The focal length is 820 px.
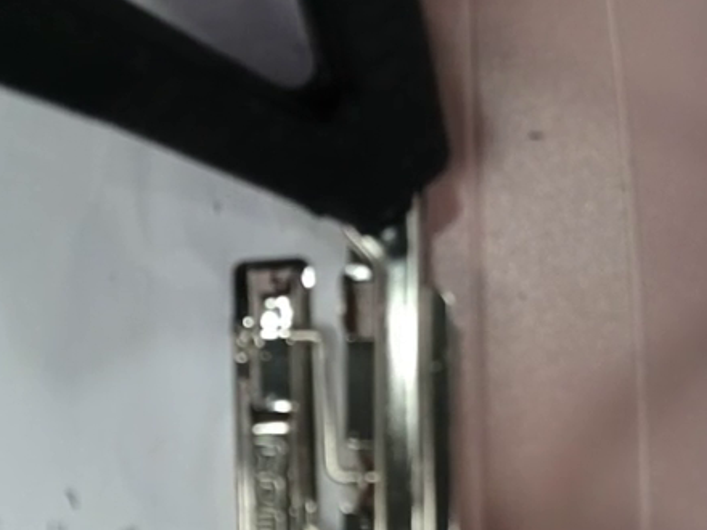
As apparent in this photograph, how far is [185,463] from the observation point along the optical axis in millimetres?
112

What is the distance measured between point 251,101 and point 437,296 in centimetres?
3.9

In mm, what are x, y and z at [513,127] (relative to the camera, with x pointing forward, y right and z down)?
(116, 23, -20)

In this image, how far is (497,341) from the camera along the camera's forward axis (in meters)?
0.112

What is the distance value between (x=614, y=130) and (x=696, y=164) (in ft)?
0.042

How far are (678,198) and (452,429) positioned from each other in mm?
45

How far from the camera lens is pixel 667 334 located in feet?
0.355

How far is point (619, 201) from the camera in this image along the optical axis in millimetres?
112

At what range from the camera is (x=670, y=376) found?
10.7 centimetres

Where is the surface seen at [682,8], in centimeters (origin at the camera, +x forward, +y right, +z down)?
(11.5, 4.9, -3.8)

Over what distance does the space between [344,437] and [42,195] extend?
0.196ft

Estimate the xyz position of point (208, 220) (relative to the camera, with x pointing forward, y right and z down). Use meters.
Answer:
(0.118, -0.021, -0.006)

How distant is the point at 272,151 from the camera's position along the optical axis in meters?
0.095

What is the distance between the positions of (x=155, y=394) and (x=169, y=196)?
29mm

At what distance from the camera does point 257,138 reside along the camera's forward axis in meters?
0.093

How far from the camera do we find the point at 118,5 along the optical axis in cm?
7.8

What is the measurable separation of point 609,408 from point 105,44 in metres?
0.079

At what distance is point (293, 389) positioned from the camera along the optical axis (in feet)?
0.360
